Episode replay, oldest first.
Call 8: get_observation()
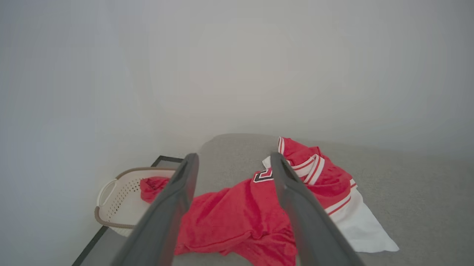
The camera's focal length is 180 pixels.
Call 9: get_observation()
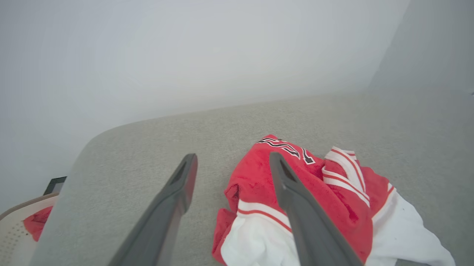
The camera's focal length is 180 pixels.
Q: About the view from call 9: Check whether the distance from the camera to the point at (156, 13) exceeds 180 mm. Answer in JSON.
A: {"estimate": true}
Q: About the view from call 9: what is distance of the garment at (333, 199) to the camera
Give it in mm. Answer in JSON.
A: {"estimate_mm": 187}
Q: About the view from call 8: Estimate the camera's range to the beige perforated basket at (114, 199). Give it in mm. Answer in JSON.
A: {"estimate_mm": 680}
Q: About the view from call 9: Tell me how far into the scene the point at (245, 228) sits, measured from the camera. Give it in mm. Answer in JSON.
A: {"estimate_mm": 198}
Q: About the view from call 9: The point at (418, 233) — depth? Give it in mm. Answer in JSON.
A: {"estimate_mm": 225}
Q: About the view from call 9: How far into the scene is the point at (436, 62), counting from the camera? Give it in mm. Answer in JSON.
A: {"estimate_mm": 793}
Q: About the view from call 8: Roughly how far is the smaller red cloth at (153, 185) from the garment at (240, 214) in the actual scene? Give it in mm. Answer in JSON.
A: {"estimate_mm": 532}
